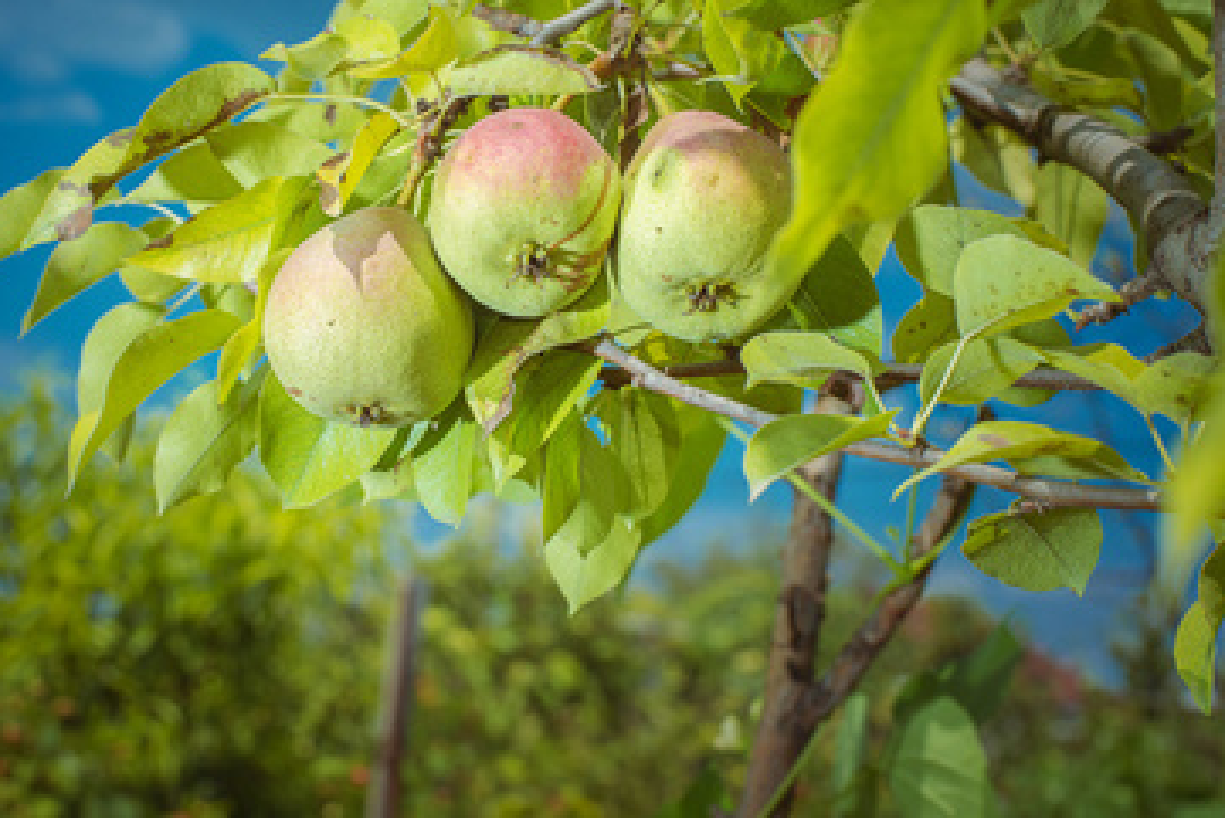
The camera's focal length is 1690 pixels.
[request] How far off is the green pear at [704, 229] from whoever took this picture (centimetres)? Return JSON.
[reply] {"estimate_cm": 46}
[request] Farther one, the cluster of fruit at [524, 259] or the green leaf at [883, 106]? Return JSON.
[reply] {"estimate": "cluster of fruit"}
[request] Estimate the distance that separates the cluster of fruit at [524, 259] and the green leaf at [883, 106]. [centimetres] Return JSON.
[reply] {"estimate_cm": 15}
